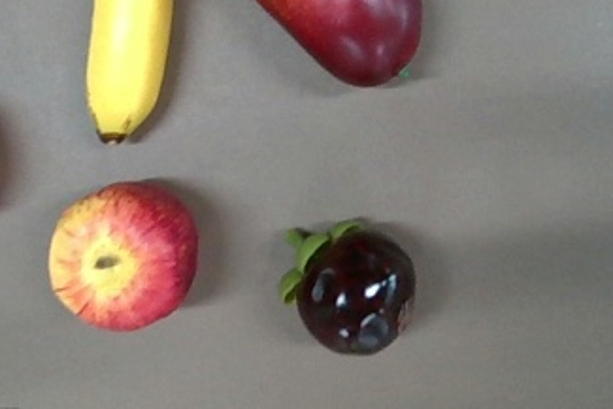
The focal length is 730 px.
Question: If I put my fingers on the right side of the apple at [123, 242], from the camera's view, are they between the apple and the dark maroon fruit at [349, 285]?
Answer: yes

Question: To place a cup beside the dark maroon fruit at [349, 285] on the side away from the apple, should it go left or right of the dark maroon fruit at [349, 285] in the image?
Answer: right

